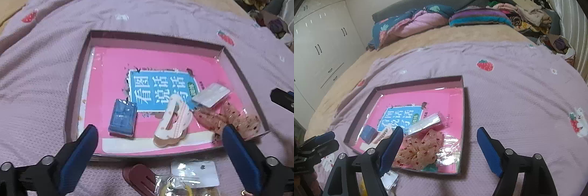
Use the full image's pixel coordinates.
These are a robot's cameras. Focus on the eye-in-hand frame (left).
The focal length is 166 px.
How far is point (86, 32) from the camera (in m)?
0.32
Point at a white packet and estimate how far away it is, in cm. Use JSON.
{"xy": [210, 94], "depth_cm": 27.3}
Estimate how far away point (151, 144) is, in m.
0.21
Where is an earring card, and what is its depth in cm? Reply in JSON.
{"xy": [195, 172], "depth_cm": 19.0}
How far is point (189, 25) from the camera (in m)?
0.45
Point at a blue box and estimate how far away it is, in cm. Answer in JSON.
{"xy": [122, 117], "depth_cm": 20.0}
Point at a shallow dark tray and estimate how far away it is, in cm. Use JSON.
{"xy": [159, 38], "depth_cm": 32.8}
